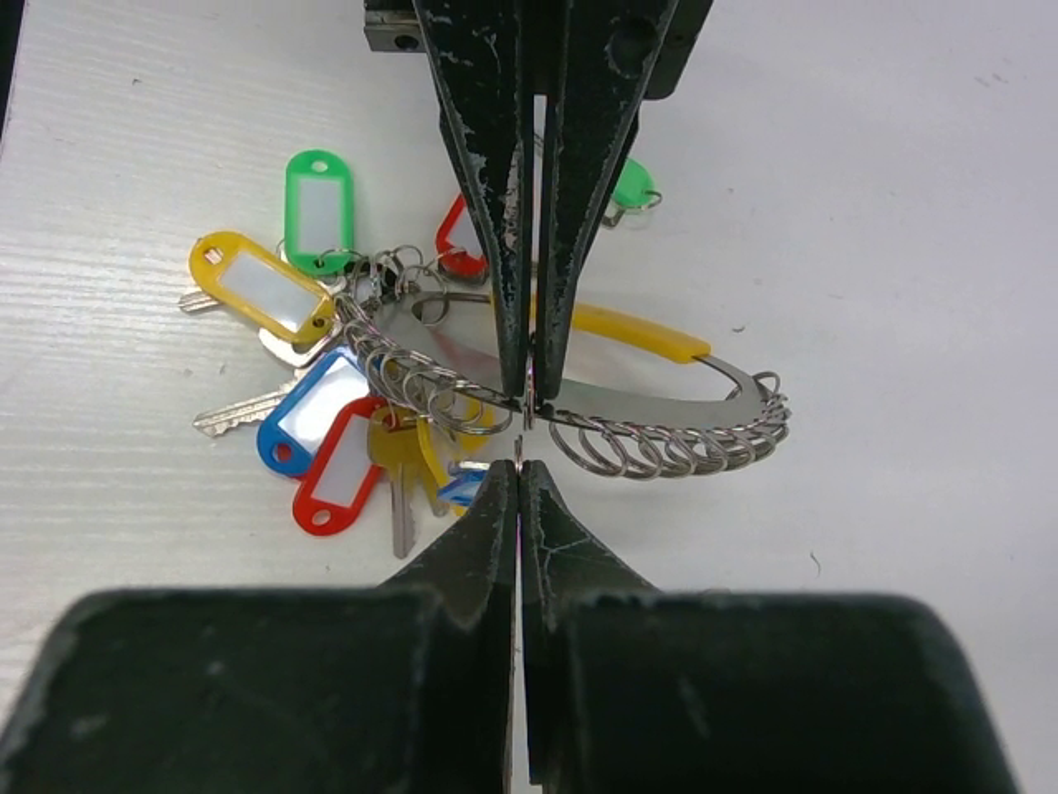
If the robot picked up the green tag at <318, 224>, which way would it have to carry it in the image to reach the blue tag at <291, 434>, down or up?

down

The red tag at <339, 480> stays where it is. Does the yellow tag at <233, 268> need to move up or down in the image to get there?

down

